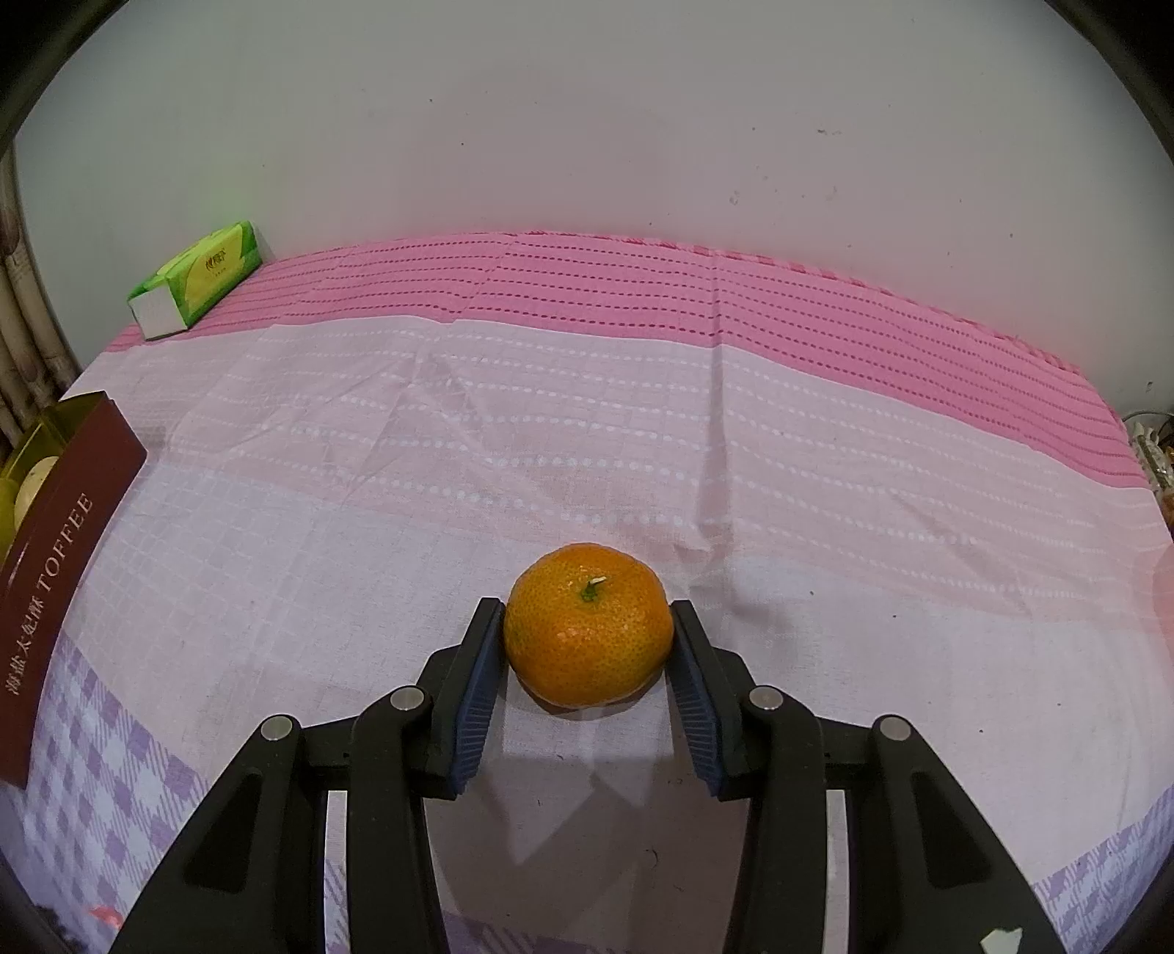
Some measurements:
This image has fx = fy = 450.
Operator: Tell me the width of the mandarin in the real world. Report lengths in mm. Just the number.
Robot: 40
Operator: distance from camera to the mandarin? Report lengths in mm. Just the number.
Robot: 94
